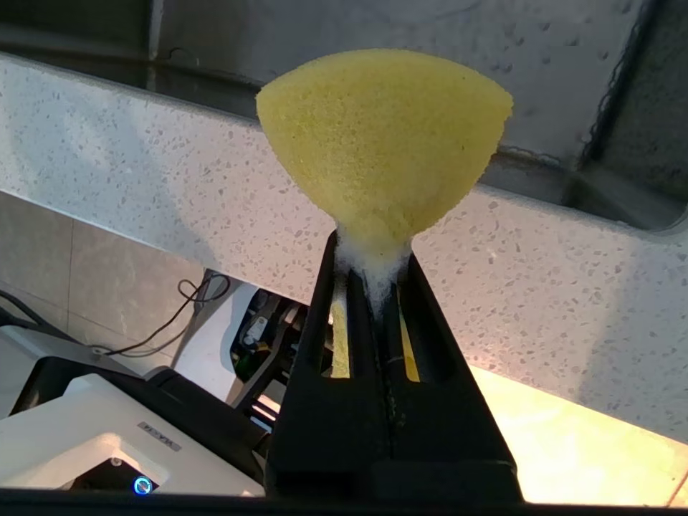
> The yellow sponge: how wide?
Best guess: 0.046m.
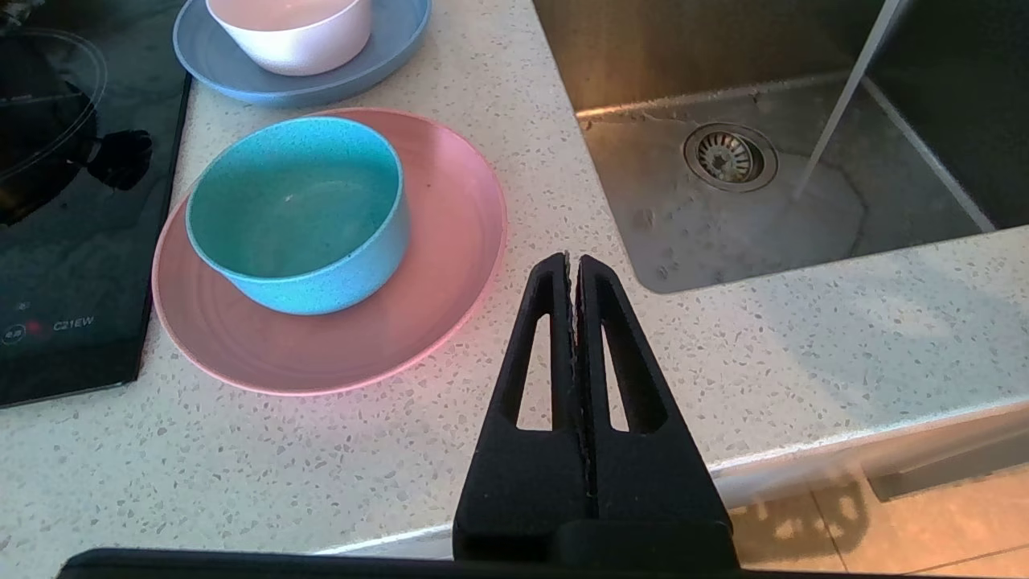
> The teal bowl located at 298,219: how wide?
Best guess: 0.116m.
